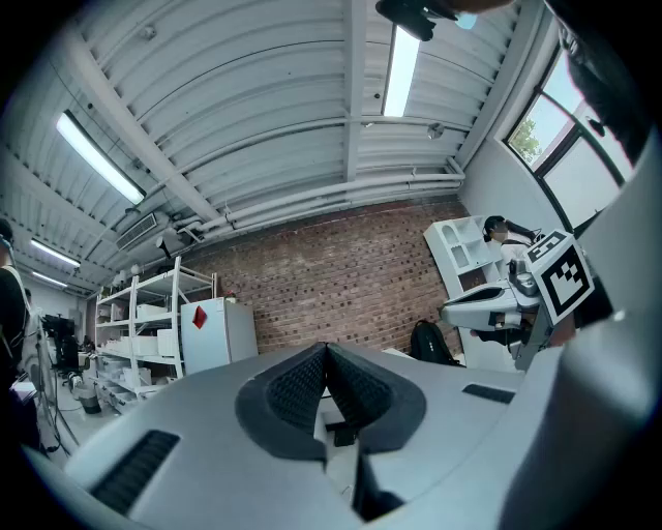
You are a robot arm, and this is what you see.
How far back from the lens is point [265, 209] (meters)? Tell me briefly. The depth is 1.7 m.
I'd like to know which is nearer the camera: point [323, 183] or point [247, 166]. Tell me briefly. Point [247, 166].
Tell me the distance from the camera to point [253, 253]. Give it in meters. Tell me briefly. Point [253, 253] sits about 1.9 m away.
What's the depth of point [364, 274] in this frame (meters)? Tell me briefly. I'd say 1.8 m.
Tell me the distance from the viewpoint to point [212, 185]. Give it in meters. Tell me briefly. Roughly 1.6 m.
Tell me the distance between point [323, 183] and point [364, 274]. Give it in meters. Tell me briefly. roughly 1.4 m
Guess how far point [323, 300] is from the lens. Give it in meters. Tell me briefly. I'd estimate 1.7 m.
